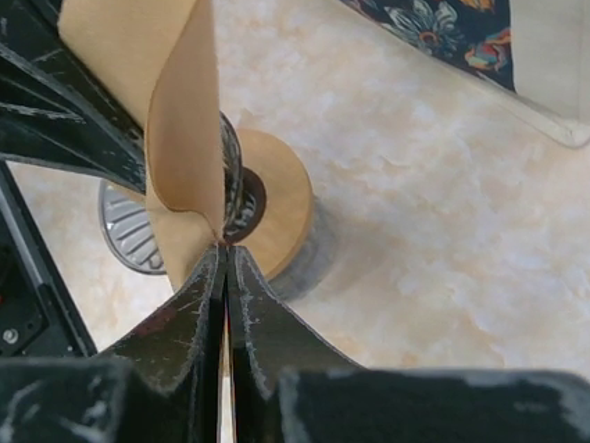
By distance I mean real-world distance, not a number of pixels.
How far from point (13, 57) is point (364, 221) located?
0.356 meters

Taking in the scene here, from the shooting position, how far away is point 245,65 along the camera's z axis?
0.557 metres

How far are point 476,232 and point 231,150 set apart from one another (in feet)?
0.699

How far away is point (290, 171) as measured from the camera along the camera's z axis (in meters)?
0.370

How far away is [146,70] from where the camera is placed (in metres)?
0.127

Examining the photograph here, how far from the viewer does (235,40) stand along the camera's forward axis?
57.3 centimetres

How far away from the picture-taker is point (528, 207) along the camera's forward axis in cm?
42.1

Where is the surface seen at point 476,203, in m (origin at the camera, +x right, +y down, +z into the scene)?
(0.139, -0.014, 0.434)

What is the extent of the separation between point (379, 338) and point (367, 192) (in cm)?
12.0

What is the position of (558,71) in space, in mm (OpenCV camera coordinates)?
(177, -101, 377)

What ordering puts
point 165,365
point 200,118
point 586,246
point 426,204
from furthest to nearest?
point 426,204
point 586,246
point 200,118
point 165,365

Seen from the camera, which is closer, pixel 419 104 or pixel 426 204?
pixel 426 204

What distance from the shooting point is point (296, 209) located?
35.9 centimetres

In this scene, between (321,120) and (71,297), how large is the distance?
11.77 inches

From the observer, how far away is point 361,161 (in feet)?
1.564

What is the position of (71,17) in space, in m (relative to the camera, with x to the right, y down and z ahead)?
(-0.054, -0.050, 0.124)

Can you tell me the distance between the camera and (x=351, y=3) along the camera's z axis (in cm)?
44.2

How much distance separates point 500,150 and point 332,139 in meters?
0.139

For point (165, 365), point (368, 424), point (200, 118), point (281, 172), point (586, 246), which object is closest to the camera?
point (368, 424)

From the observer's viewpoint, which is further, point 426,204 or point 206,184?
point 426,204

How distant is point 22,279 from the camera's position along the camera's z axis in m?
0.535

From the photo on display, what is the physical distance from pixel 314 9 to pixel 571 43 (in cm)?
28.0

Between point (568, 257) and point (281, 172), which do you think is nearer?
point (281, 172)
